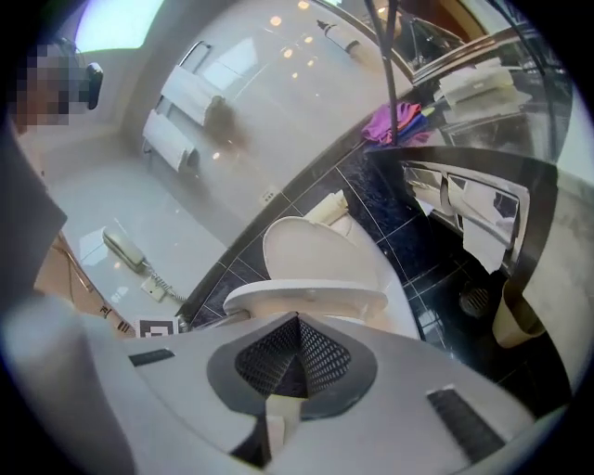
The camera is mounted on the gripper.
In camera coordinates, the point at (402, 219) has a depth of 0.548 metres.
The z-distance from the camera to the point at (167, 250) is 0.480 metres.
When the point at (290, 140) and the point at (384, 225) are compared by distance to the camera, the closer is the point at (290, 140).
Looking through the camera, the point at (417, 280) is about 0.690 metres away.
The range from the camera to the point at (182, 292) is 0.450 metres.
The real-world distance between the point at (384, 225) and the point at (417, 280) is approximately 0.468 metres.
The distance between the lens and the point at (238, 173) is 0.529 metres.
